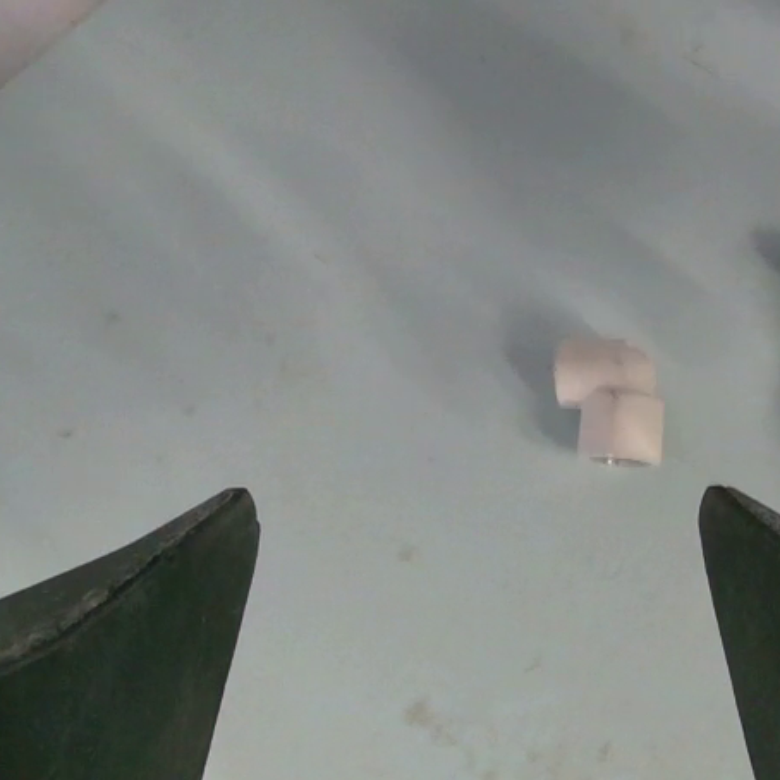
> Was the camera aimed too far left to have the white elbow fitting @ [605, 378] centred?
Yes
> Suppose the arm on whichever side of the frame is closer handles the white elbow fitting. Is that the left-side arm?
No
